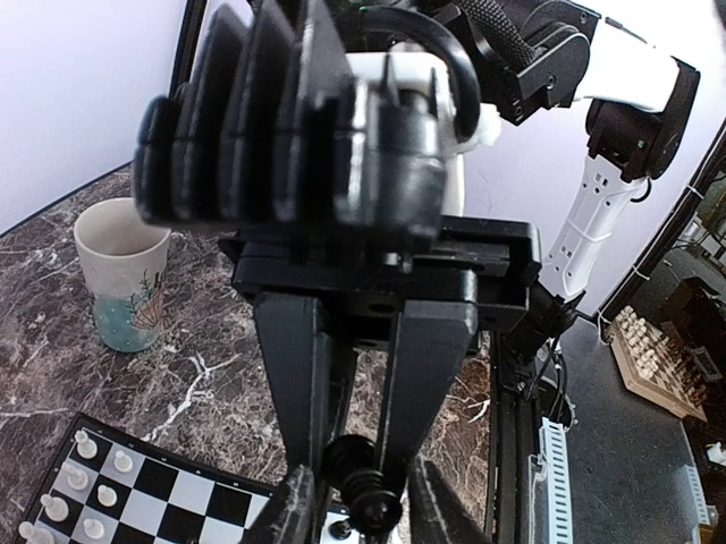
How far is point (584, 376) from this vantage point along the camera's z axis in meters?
0.573

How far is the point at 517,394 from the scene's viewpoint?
0.493m

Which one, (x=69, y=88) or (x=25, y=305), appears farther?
(x=69, y=88)

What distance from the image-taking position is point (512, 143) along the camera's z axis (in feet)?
2.030

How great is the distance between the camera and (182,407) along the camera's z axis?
337 millimetres

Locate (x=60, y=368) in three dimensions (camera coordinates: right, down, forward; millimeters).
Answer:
(-296, 96, 309)

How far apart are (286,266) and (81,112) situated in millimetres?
624

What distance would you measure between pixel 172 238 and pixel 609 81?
540mm

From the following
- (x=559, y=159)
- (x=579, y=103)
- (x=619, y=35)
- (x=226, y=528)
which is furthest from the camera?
(x=559, y=159)

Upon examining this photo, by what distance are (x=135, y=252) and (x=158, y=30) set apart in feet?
1.599

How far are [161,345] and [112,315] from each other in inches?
3.12

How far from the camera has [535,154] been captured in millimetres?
617

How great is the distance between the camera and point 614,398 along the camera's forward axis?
0.553 m

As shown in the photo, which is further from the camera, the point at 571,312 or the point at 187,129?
the point at 571,312

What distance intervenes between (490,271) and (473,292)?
0.012m

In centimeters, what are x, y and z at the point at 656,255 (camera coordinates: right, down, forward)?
(60.5, -3.6, 61.6)

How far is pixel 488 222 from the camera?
0.107 m

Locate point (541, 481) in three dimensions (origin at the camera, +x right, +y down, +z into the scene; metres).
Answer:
(0.227, 0.251, 0.387)

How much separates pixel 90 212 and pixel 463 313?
34.5 cm

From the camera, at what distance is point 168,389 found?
34.6cm

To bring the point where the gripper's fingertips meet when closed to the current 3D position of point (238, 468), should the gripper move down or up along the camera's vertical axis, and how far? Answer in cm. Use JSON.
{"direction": "down", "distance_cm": 12.2}

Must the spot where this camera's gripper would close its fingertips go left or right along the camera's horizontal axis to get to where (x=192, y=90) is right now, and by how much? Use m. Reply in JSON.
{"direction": "left", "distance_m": 0.018}

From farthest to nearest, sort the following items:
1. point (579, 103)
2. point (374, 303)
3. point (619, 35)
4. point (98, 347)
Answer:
point (579, 103), point (98, 347), point (619, 35), point (374, 303)

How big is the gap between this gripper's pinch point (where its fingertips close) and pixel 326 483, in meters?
0.017

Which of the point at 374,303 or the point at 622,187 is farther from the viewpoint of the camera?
the point at 622,187

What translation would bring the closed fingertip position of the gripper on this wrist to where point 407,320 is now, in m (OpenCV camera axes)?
(0.011, -0.042, 0.006)

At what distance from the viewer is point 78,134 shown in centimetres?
50.4
